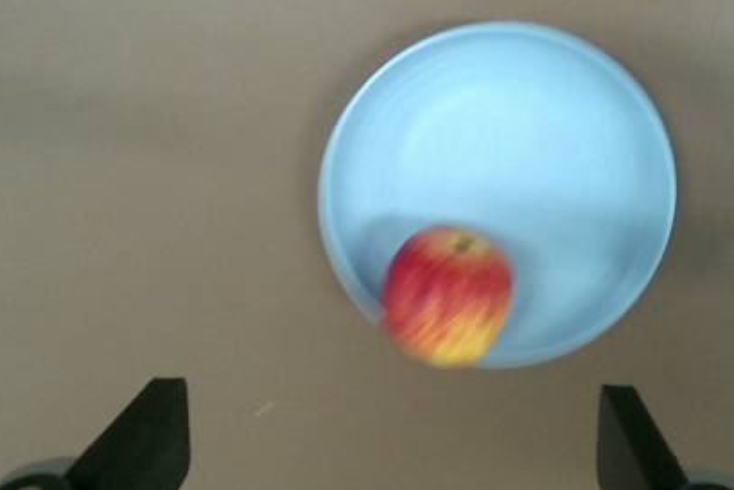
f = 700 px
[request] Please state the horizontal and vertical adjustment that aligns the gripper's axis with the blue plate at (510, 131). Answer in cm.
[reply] Right by 5.2 cm / up by 5.8 cm.
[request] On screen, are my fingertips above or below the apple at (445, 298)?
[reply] Below.
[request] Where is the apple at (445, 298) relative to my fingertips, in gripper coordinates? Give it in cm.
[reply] Right by 1.4 cm / down by 2.7 cm / forward by 20.0 cm.
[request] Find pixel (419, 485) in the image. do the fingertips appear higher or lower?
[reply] Higher.
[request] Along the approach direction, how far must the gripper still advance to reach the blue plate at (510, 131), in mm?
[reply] Around 245 mm.
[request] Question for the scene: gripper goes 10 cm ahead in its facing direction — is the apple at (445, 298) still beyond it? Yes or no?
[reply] Yes.
